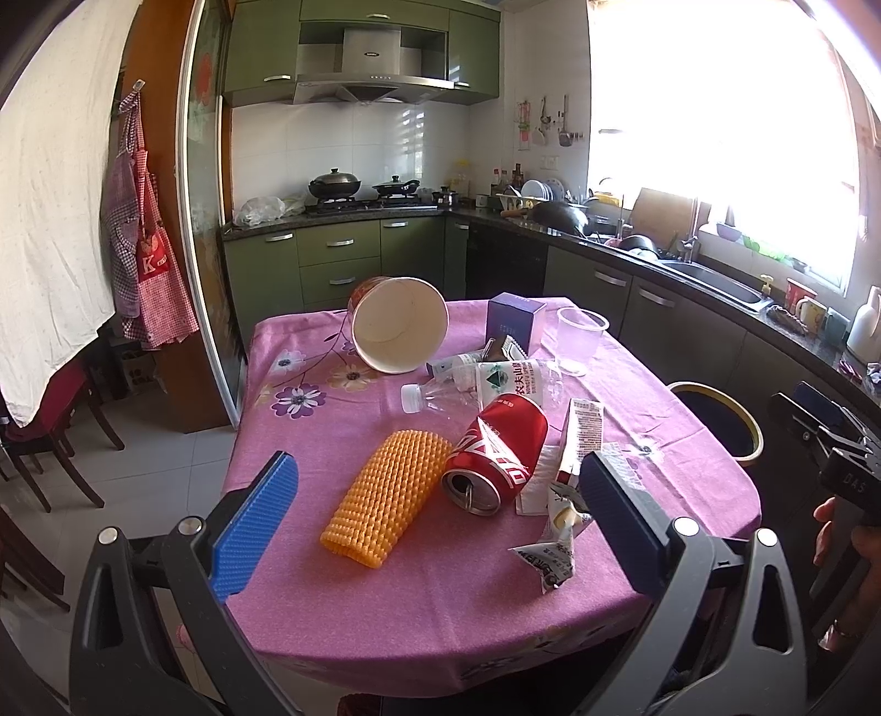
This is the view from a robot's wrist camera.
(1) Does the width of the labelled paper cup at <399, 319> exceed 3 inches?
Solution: yes
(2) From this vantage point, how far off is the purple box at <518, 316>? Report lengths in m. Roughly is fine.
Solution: Somewhere near 0.49 metres.
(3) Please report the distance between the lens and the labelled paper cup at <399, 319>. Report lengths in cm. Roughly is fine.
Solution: That's 46 centimetres.
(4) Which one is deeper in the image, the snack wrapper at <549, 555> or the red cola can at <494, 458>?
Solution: Probably the red cola can.
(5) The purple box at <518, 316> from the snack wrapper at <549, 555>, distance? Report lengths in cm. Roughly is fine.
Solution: My estimate is 35 centimetres.
